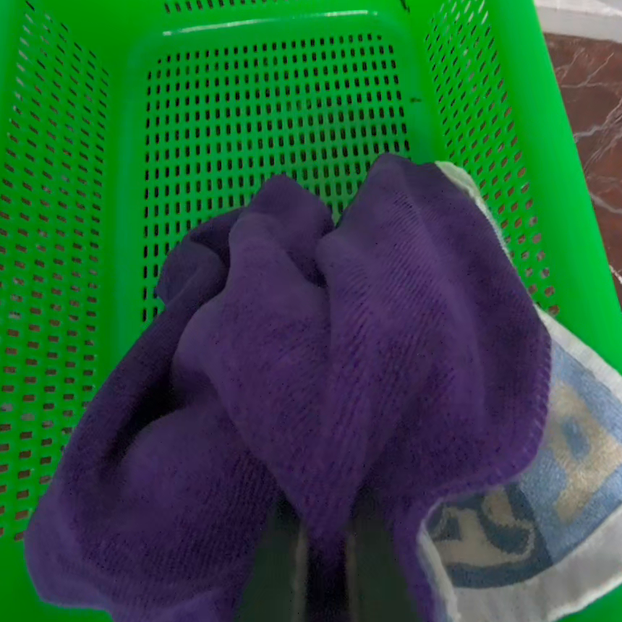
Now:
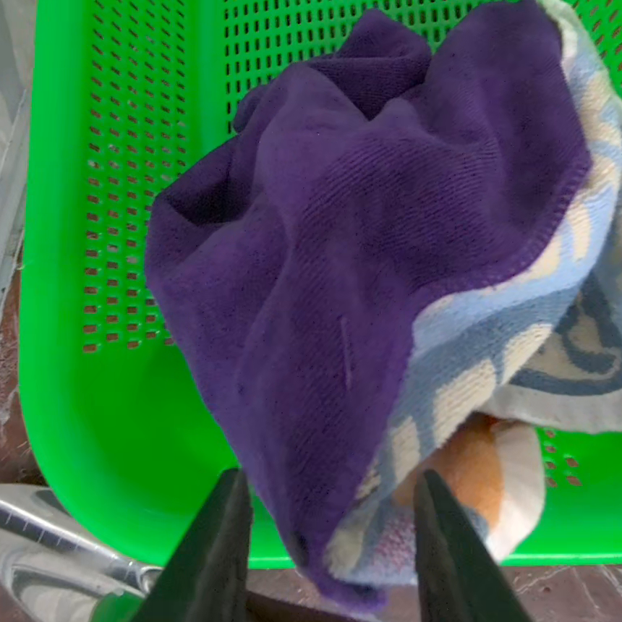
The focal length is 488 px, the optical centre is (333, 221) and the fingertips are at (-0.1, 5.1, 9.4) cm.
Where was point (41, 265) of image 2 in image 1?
out of view
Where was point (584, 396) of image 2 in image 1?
[506, 586]
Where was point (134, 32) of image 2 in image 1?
[48, 172]
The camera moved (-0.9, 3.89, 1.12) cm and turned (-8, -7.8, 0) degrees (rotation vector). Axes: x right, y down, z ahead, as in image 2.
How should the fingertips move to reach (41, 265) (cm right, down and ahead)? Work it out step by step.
Match in image 1: out of view, so can't triangulate
Depth ≈ 18.8 cm
Right of the camera = (x − centre x) × depth ÷ focal length = (41 − 333) × 18.8 ÷ 488 = -11.2 cm
Down from the camera = (y − centre y) × depth ÷ focal length = (265 − 221) × 18.8 ÷ 488 = 1.7 cm
Offset = (right, down, depth) − fingertips = (-11.2, 1.7, 18.8) − (-0.1, 5.1, 9.4) = (-11.1, -3.4, 9.4) cm
Between the fingers? no
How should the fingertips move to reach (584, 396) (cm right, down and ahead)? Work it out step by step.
Match in image 1: (506, 586)
Lens distortion: small, but non-square pixels can throw off triangulation
Depth ≈ 16.5 cm
Right of the camera ≈ 8.5 cm
Down from the camera ≈ 5.5 cm
Offset = (right, down, depth) − fingertips = (8.5, 5.5, 16.5) − (-0.1, 5.1, 9.4) = (8.6, 0.4, 7.1) cm
Between the fingers? no
